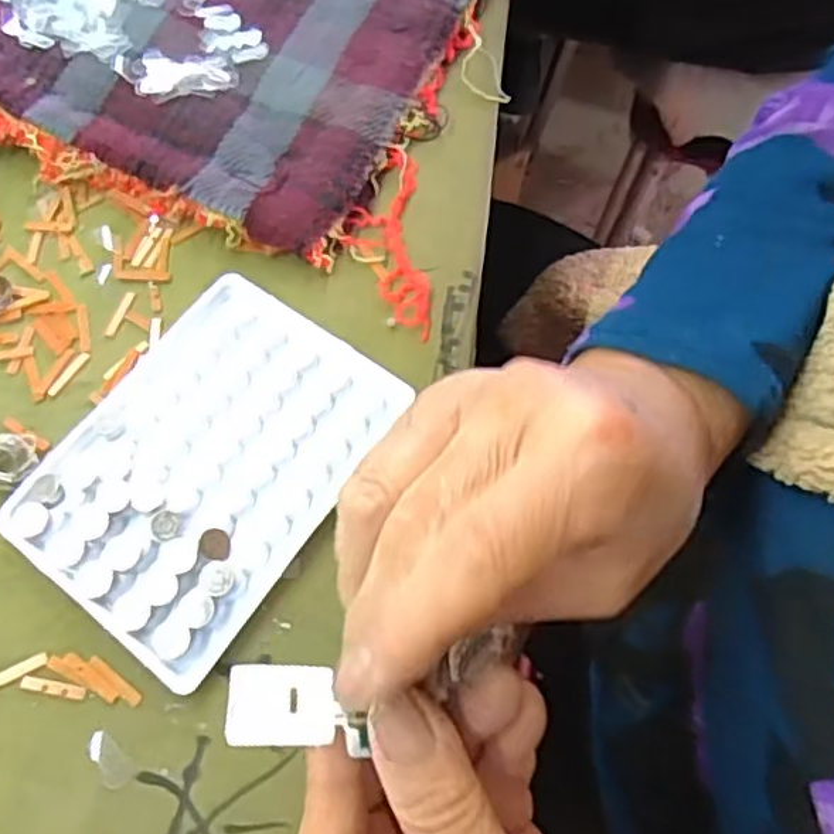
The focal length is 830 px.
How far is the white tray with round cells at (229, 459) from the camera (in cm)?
30.2
